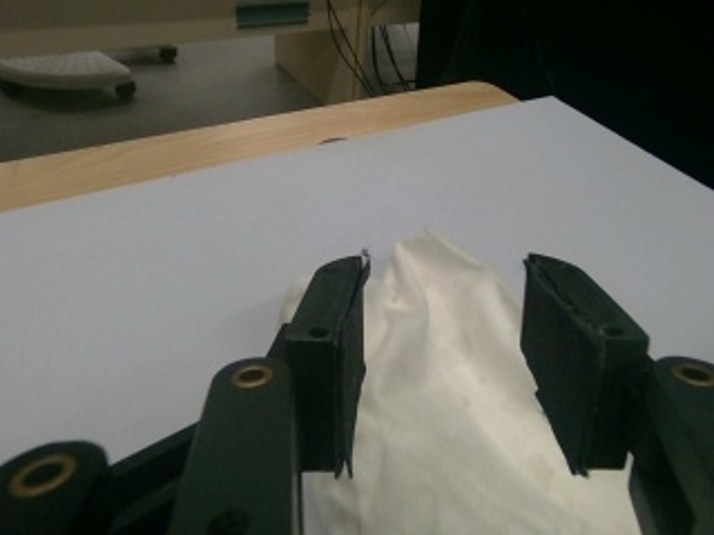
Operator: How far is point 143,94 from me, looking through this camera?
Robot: 170.0 centimeters.
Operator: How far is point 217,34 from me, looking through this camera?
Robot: 131.1 centimeters.
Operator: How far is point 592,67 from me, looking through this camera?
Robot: 94.1 centimeters.
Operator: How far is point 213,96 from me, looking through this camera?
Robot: 173.7 centimeters.
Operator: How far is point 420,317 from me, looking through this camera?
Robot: 26.5 centimeters.
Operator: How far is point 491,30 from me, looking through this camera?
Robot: 121.6 centimeters.
